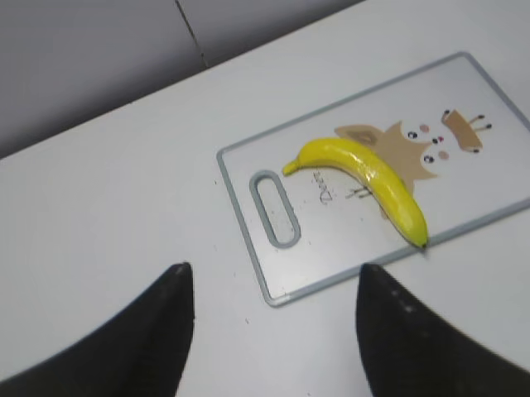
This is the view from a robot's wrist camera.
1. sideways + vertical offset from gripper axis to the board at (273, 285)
The in-plane displacement from the gripper axis to the board at (273, 285) amounts to 0.5 centimeters right and 19.3 centimeters down.
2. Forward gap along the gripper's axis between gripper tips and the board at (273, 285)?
Approximately 27.7 centimeters.
